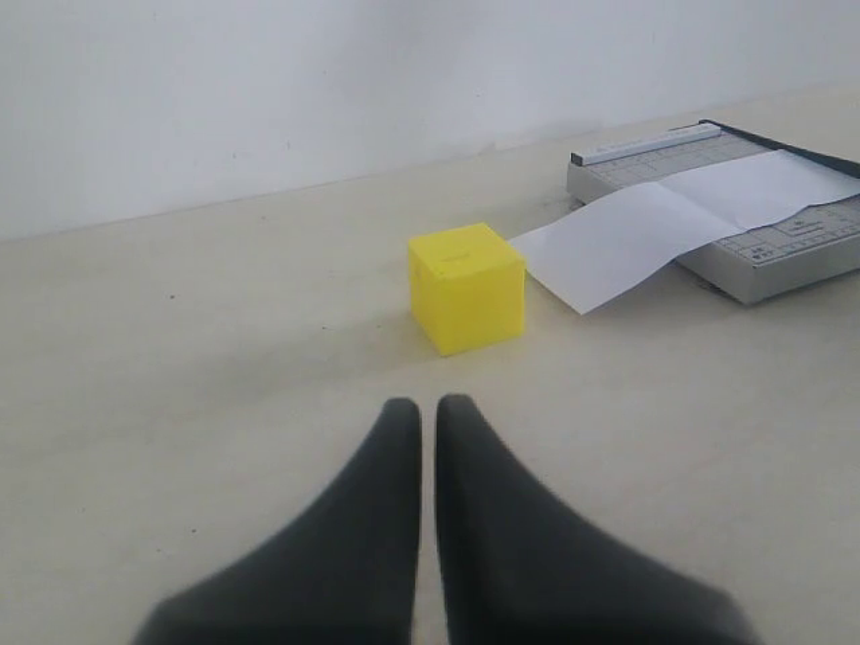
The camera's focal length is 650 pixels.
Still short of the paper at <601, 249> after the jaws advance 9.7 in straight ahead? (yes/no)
yes
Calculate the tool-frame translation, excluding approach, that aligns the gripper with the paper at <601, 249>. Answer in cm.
14.0 to the right, 6.8 down
